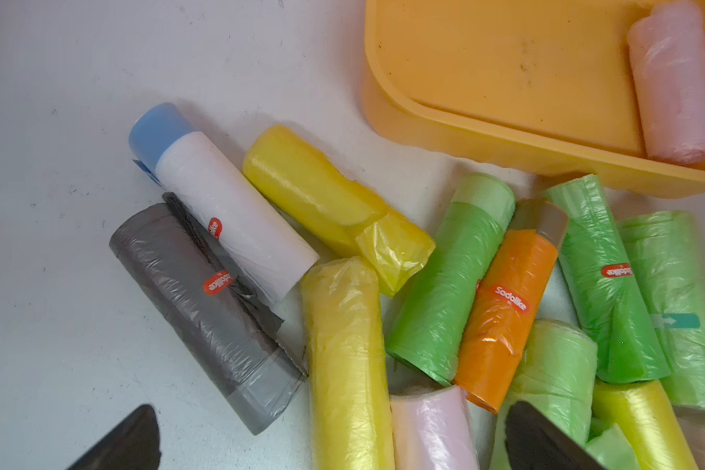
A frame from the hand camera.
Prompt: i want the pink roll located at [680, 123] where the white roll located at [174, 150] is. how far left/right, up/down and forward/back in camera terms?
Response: Left by 41.6 cm, down by 3.9 cm and back by 8.2 cm

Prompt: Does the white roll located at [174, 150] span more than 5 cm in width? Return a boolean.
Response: False

